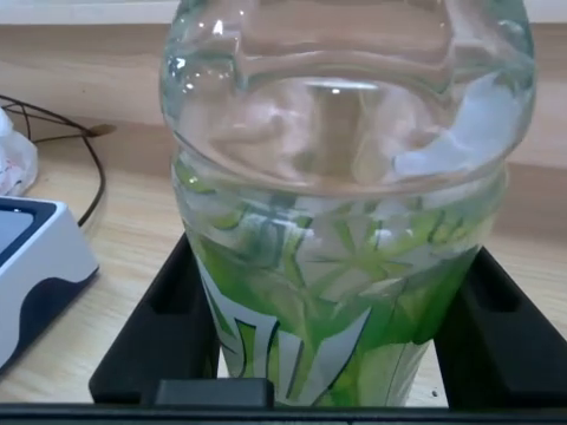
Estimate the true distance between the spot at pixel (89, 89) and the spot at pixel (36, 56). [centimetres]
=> 10.6 centimetres or so.
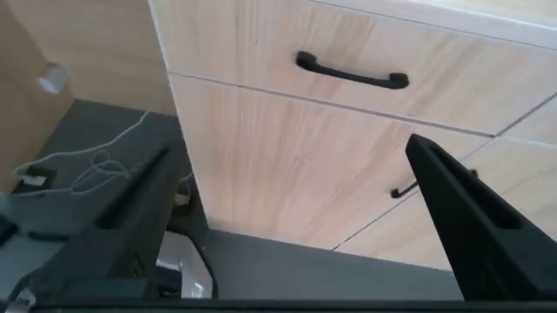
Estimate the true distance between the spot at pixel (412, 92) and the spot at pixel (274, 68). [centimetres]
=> 19.5 centimetres or so.
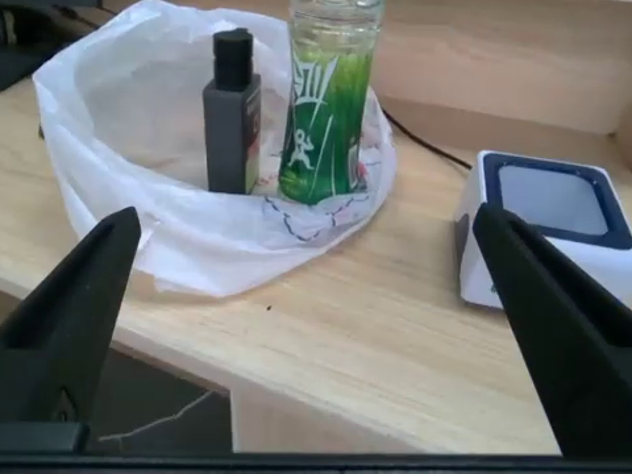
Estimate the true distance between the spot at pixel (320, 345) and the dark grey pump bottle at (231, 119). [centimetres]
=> 19.8 centimetres or so.
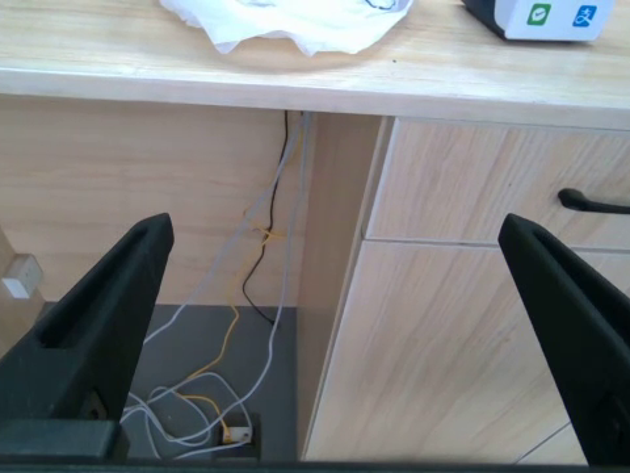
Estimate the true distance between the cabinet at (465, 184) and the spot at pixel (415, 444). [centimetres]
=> 59.8 centimetres or so.
